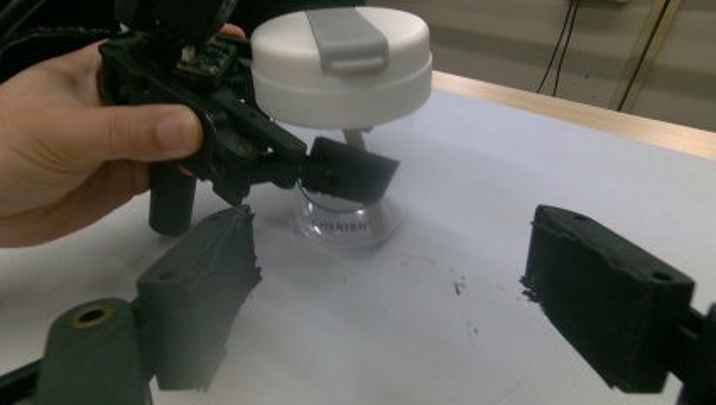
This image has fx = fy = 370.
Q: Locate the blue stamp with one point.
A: can't see any blue stamp
